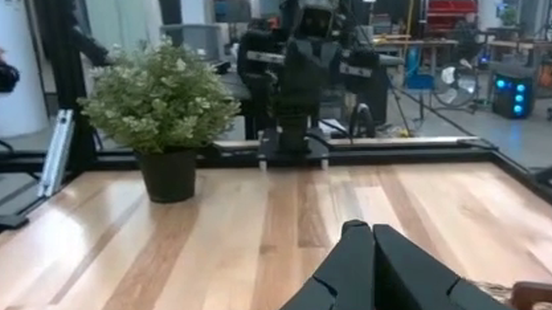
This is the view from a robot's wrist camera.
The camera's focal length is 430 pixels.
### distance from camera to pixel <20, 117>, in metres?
about 3.58 m

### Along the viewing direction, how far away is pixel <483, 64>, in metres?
about 4.15 m

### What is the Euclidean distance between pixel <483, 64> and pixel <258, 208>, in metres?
about 4.26 m

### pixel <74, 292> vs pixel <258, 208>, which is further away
pixel <258, 208>

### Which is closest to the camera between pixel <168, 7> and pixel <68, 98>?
pixel <68, 98>

